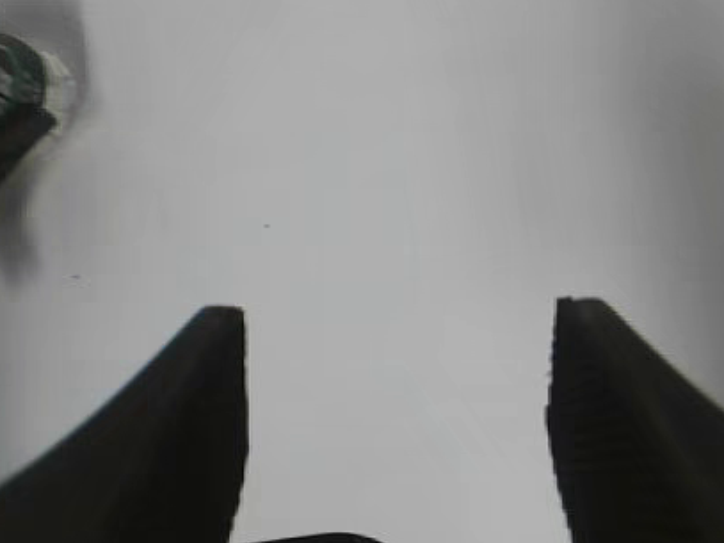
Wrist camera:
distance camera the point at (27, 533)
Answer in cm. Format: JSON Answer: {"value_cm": 7.3}
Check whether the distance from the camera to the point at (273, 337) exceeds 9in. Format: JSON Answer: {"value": true}
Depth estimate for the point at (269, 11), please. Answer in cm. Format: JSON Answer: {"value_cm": 40.3}
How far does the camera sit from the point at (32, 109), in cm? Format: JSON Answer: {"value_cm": 40.3}
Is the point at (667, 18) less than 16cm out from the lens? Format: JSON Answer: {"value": false}
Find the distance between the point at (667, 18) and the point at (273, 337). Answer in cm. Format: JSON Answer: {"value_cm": 22.1}
